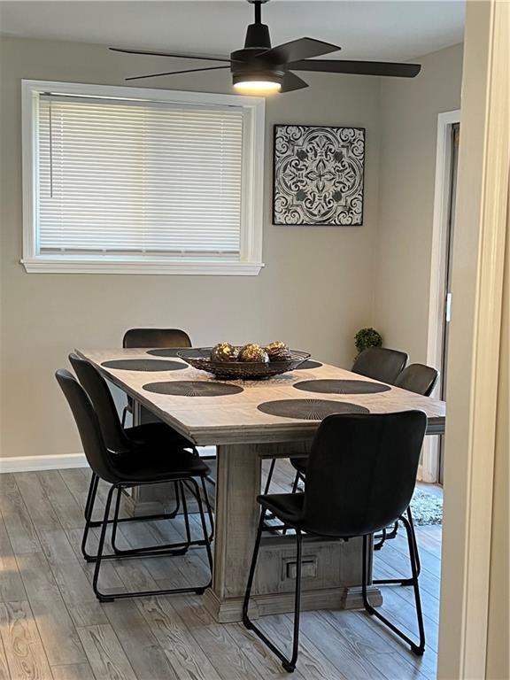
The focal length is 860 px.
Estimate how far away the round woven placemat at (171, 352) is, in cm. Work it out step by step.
Edge pixels: (146, 352), (190, 351)
Actual size ≈ 24.0 cm
Size in the image = √((190 - 146)² + (352 - 351)²) = 44 px
Depth = focal length · actual size / size in the image = 860 · 24.0 / 44 = 469.1 cm
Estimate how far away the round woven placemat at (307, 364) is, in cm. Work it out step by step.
Edge pixels: (295, 367), (322, 365)
Actual size ≈ 14.3 cm
Size in the image = √((322 - 295)² + (367 - 365)²) = 27 px
Depth = focal length · actual size / size in the image = 860 · 14.3 / 27 = 455.5 cm
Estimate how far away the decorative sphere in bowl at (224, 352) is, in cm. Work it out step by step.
Edge pixels: (210, 352), (239, 352)
Actual size ≈ 12.7 cm
Size in the image = 239 - 210 = 29 px
Depth = focal length · actual size / size in the image = 860 · 12.7 / 29 = 376.6 cm
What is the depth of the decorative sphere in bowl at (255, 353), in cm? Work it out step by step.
Edge pixels: (238, 354), (268, 356)
Actual size ≈ 13.6 cm
Size in the image = √((268 - 238)² + (356 - 354)²) = 30 px
Depth = focal length · actual size / size in the image = 860 · 13.6 / 30 = 389.9 cm
